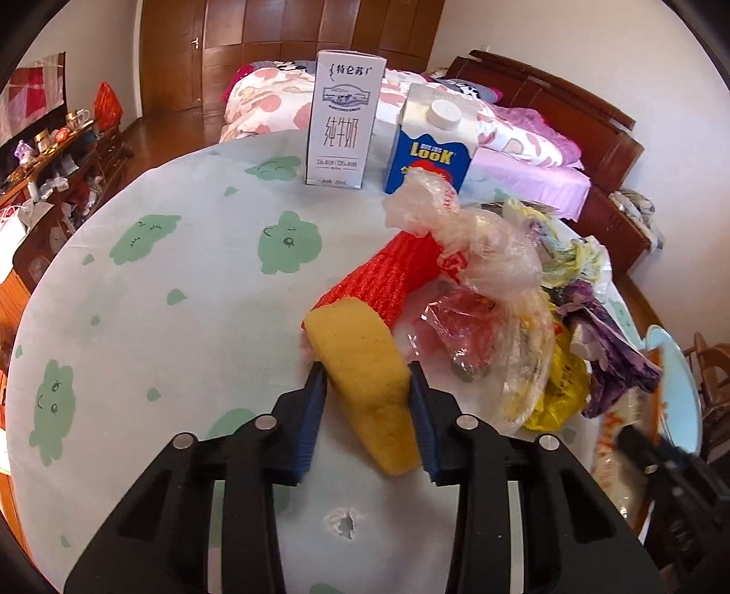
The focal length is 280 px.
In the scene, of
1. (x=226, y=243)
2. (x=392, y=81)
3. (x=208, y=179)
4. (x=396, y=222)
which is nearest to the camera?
(x=396, y=222)

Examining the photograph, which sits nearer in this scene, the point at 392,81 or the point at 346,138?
the point at 346,138

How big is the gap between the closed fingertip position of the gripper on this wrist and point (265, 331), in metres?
0.059

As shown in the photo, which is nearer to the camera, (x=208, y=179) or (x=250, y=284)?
(x=250, y=284)

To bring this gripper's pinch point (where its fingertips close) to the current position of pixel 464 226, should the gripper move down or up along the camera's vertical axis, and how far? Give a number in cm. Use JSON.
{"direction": "up", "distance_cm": 7.1}

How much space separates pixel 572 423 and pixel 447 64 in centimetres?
377.6

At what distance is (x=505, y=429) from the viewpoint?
4.72 inches

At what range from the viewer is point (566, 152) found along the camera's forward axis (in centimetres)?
116.5

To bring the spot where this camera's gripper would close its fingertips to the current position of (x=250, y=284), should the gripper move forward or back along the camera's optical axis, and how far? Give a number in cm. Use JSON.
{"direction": "forward", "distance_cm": 3.1}

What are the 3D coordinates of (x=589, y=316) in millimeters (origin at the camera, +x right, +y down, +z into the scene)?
(121, 9, 116)

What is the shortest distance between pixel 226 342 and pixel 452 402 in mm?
114

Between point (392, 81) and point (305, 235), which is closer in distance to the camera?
point (305, 235)

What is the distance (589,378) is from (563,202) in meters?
1.678

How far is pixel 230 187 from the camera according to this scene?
0.221 m

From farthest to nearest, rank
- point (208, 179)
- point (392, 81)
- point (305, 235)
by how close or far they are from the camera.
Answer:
point (392, 81) → point (208, 179) → point (305, 235)

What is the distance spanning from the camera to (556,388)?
0.119 m

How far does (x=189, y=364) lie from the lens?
0.403 ft

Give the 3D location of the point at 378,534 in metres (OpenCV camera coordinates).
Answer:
(0.006, 0.099, 0.089)

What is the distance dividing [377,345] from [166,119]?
3676 mm

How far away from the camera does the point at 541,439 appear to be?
0.209 ft

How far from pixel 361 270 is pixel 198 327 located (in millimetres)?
97

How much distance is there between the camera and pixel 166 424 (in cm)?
10.0

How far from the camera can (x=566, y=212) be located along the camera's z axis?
54.07 inches

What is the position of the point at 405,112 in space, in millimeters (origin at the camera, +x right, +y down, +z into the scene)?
(35, -166, 207)

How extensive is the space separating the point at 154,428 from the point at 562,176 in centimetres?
172.2

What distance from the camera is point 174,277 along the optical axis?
0.502 feet

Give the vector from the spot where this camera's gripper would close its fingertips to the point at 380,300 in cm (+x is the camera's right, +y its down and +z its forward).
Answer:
(0.8, -3.5, 0.9)
